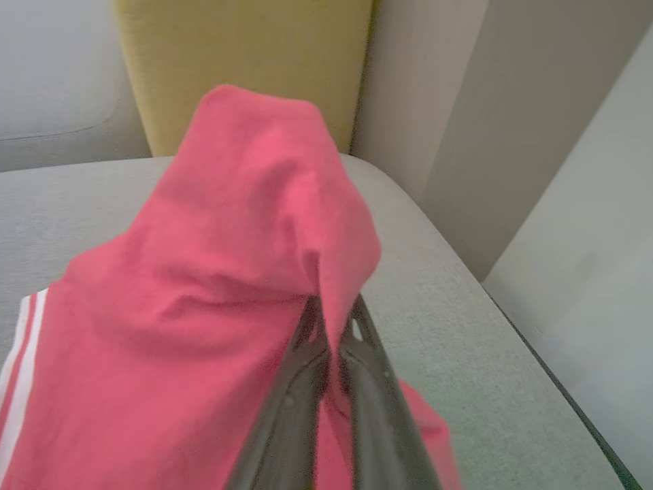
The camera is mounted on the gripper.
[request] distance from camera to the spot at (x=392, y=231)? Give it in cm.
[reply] approximately 31.2 cm
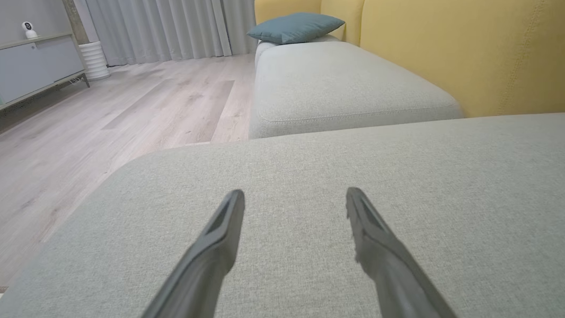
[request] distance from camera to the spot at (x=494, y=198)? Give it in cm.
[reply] approximately 26.5 cm
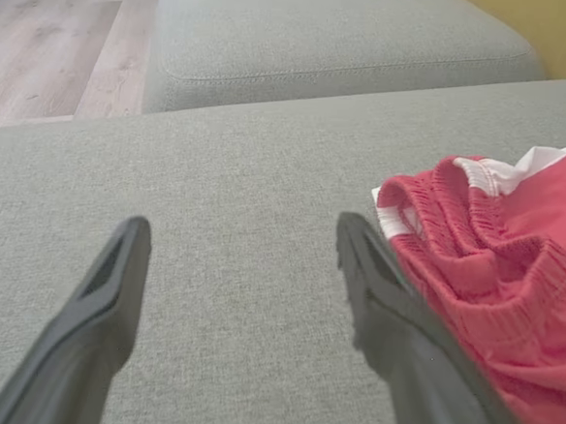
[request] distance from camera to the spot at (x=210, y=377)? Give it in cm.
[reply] approximately 21.4 cm
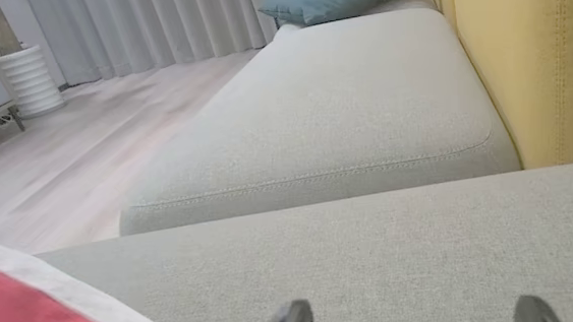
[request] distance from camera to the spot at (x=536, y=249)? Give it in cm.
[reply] approximately 30.6 cm
